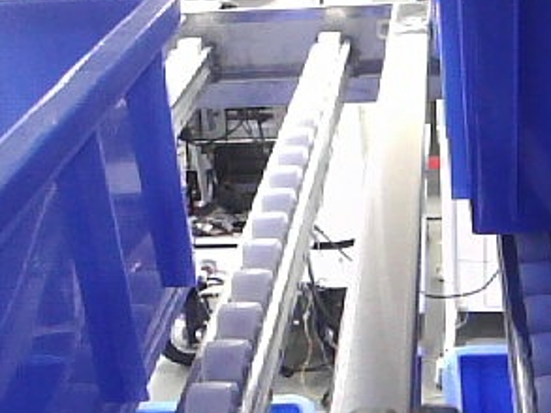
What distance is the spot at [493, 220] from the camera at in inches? 21.9
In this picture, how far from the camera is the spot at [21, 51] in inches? 20.2
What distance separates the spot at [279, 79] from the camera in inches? 39.6
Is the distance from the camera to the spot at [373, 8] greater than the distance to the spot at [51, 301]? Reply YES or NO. YES
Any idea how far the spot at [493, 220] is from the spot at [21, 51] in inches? 11.0
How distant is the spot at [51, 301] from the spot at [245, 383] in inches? 6.1
